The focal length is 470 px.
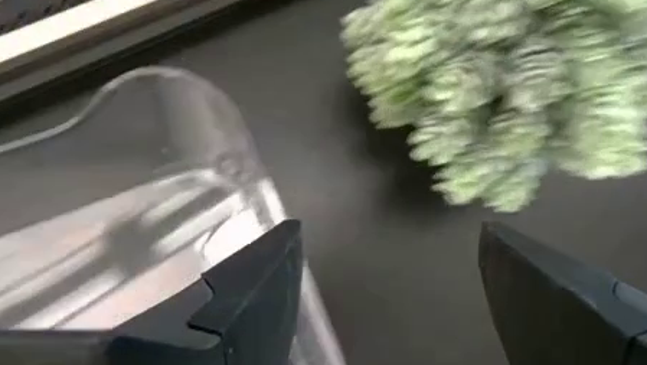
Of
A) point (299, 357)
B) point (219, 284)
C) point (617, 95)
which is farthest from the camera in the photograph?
point (299, 357)

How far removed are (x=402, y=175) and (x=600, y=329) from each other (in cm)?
21.8

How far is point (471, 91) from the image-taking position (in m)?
0.166

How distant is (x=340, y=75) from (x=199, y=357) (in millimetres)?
247

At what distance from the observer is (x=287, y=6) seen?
0.946 ft

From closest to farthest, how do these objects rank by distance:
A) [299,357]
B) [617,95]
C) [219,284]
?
[219,284] → [617,95] → [299,357]

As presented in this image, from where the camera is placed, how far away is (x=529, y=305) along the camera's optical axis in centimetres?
7.8

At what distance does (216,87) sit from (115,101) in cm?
5.7

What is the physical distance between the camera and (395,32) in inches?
7.01

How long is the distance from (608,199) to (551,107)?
0.516 ft

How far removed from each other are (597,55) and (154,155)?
0.731 ft

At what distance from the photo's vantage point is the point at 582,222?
0.919 feet

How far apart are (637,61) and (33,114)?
297mm

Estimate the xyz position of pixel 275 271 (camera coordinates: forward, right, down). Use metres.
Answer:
(0.081, -0.008, 0.015)

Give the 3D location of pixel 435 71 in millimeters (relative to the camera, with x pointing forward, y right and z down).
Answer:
(169, 42, -41)

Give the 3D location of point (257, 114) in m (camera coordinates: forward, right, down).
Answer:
(0.277, -0.039, -0.040)

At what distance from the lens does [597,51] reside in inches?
5.97

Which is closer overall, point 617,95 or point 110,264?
point 617,95

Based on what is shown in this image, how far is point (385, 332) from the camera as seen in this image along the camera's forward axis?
26.0cm

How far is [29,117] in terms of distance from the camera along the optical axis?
265 millimetres

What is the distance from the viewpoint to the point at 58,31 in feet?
0.812

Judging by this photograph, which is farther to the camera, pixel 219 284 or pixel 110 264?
pixel 110 264

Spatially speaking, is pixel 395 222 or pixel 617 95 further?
pixel 395 222
